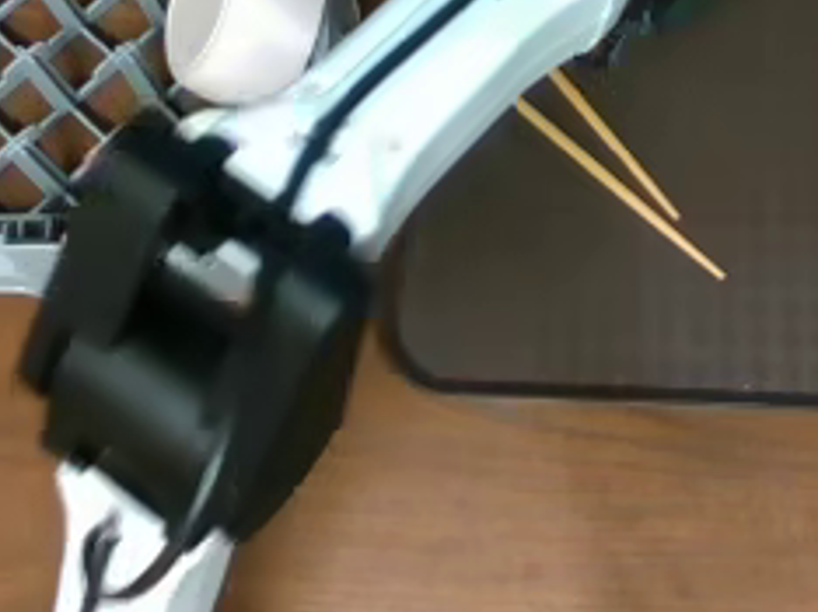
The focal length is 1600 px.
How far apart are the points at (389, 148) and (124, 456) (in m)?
0.132
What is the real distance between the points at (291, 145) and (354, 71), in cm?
3.7
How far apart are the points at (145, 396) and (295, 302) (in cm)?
7.4
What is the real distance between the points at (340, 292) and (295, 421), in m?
0.052
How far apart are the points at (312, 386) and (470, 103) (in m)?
0.110
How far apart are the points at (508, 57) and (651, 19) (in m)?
0.253
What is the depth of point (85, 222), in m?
0.490
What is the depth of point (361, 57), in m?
0.525
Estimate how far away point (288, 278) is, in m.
0.467
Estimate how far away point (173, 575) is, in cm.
55.9
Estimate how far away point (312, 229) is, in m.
0.477
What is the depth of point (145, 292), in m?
0.520
